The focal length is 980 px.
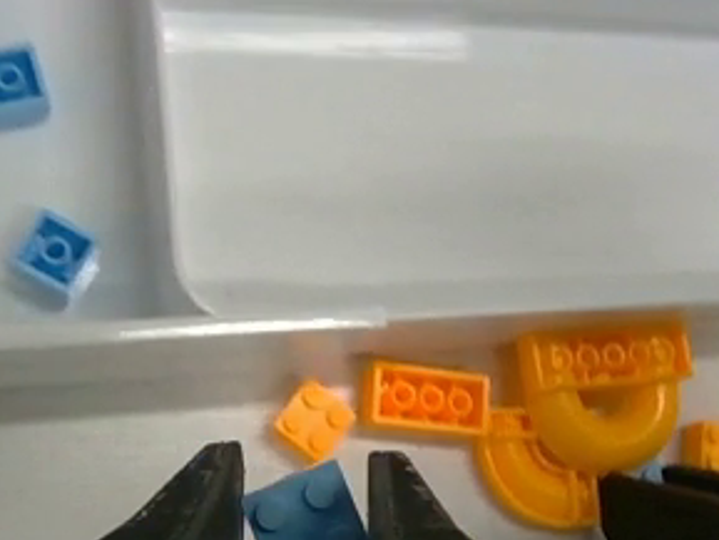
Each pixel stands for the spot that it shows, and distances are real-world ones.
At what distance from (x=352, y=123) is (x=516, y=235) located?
0.056 m

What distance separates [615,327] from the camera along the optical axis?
10.33 inches

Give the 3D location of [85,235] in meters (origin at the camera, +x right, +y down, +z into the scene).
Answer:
(-0.066, -0.008, 0.235)

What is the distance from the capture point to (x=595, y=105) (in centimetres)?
30.3

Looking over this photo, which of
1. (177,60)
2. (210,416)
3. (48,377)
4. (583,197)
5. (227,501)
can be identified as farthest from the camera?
(583,197)

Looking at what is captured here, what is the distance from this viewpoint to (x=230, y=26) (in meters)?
0.274

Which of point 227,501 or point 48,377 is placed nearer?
point 227,501

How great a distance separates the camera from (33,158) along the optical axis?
24.8 centimetres

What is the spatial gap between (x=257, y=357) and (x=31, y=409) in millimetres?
56

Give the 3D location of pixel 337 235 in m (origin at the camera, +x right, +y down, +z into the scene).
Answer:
(-0.006, -0.009, 0.265)

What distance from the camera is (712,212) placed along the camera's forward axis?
30.6 centimetres

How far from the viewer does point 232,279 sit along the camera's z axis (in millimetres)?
252

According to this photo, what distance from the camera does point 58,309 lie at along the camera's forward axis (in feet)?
0.783

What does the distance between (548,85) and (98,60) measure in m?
0.132

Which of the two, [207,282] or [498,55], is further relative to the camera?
[498,55]

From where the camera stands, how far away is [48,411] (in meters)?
0.232

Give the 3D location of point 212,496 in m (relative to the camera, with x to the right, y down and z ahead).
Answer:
(-0.018, 0.028, 0.119)

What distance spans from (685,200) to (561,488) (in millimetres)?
103

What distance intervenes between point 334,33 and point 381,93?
0.071 feet

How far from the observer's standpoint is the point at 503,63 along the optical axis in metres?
0.298

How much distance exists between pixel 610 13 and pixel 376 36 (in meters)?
0.075

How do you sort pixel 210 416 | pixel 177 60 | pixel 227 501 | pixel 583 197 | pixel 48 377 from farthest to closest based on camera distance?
pixel 583 197 > pixel 177 60 > pixel 210 416 > pixel 48 377 > pixel 227 501

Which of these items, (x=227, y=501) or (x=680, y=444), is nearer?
(x=227, y=501)
